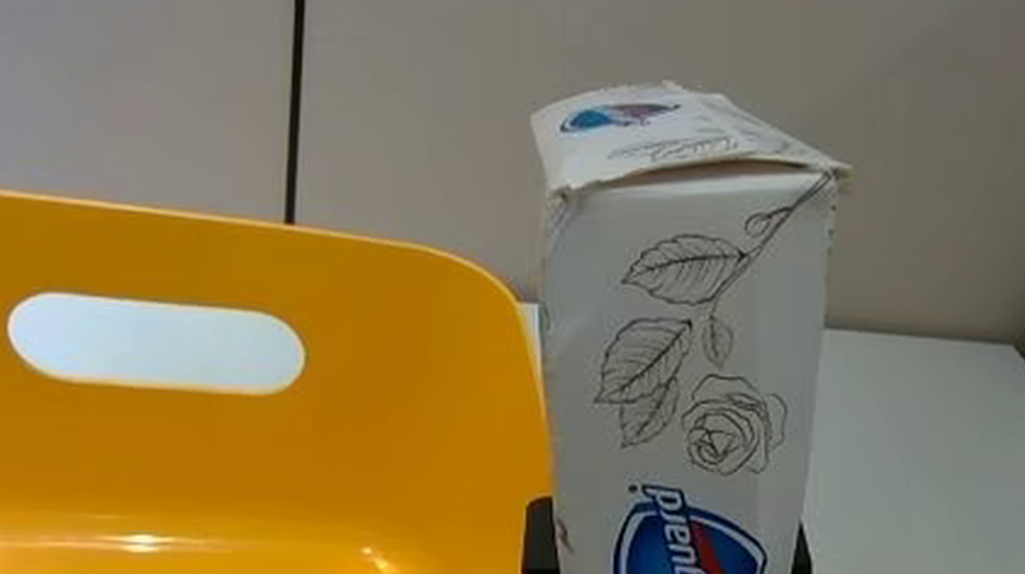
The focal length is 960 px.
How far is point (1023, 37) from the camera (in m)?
0.46
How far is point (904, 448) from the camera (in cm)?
46.9
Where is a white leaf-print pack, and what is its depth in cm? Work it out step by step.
Position in the image: (685, 409)
Edge pixels: (550, 410), (815, 407)
Apparent size = sqrt((815 - 550)**2 + (410 - 407)**2) = 265 px
Real size ~ 3.2 cm
Distance from the camera = focal length * real size / apparent size = 960 * 3.2 / 265 = 11.6 cm
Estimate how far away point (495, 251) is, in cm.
48.1
